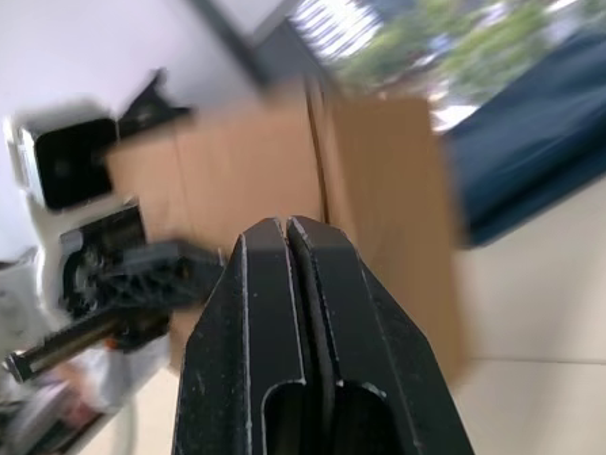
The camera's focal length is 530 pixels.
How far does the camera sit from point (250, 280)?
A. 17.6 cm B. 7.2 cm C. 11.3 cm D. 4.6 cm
B
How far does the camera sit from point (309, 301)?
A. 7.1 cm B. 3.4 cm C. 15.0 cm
A
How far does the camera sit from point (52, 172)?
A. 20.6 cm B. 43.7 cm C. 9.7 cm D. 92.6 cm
A
